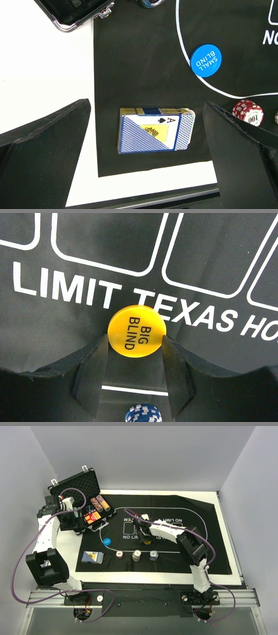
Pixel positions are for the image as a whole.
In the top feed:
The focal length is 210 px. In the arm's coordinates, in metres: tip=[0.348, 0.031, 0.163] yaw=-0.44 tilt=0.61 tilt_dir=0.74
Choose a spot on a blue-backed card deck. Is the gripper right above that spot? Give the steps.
Blue-backed card deck: at (154, 129)
Spot straight below the gripper: (121, 59)
Gap right in the picture ≈ 0.044 m
Gap up in the picture ≈ -0.105 m
Picture right, in the arm's axes = (cos(yaw), sin(yaw)) = (cos(-0.44), sin(-0.44)) = (0.905, -0.426)
Picture up, in the arm's axes = (-sin(yaw), cos(yaw)) = (0.426, 0.905)
Move = gap right × picture right + gap up × picture up = 0.044 × (0.905, -0.426) + (-0.105) × (0.426, 0.905) = (-0.005, -0.114) m
New position = tip + move = (0.348, 0.031) + (-0.005, -0.114) = (0.343, -0.083) m
Distance to move = √((-0.005)² + (-0.114)²) = 0.114 m
Lined up (within 0.02 m)? 0.114 ≥ 0.02, so no
